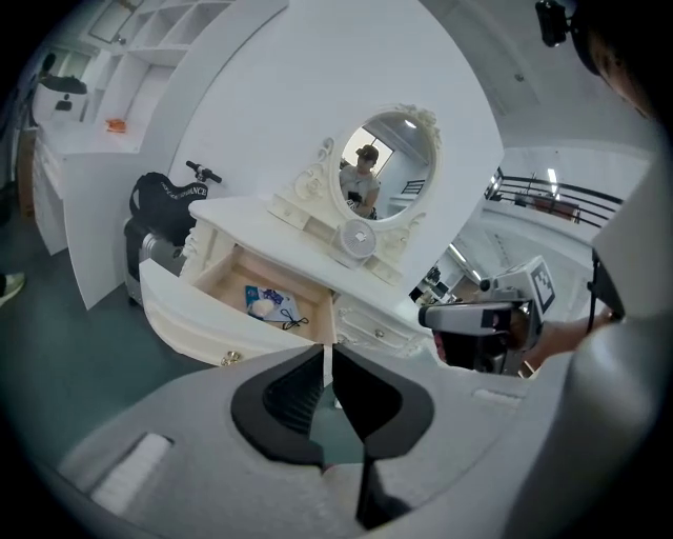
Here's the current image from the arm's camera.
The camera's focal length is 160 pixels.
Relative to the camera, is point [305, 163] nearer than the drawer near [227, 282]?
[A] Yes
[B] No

B

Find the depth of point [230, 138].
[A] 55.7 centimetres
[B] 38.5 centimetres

A

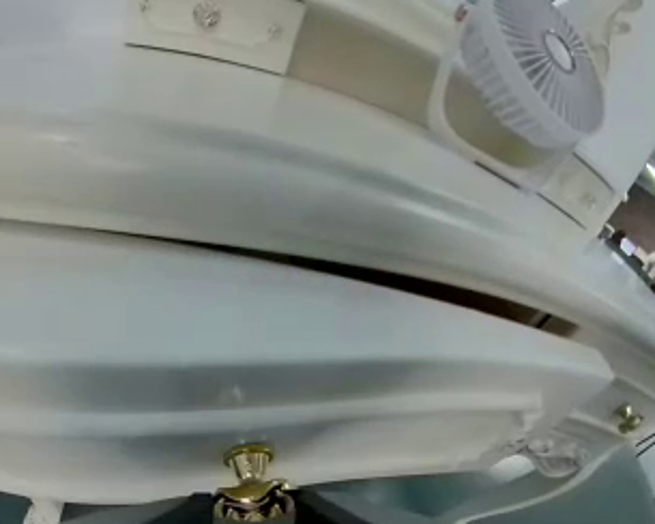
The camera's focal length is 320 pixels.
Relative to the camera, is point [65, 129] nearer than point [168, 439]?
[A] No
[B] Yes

B

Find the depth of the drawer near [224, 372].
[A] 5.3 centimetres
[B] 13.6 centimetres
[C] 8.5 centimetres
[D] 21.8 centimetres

C

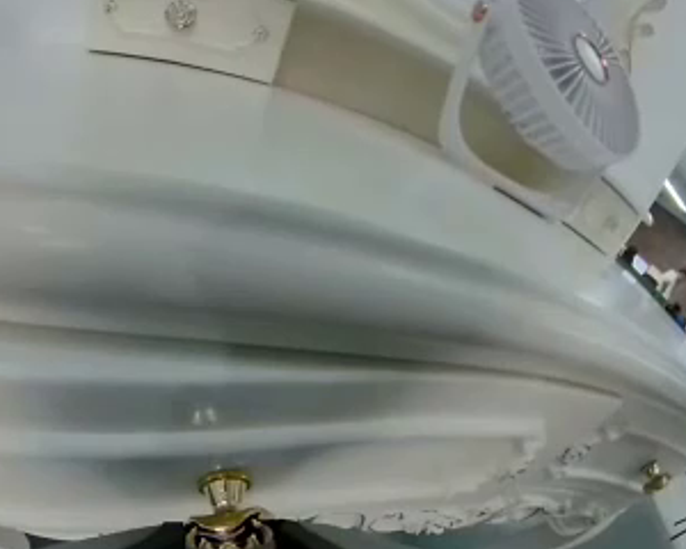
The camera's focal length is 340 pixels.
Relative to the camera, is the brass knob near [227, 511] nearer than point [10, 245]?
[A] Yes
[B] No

B

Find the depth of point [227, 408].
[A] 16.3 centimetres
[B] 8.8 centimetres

B

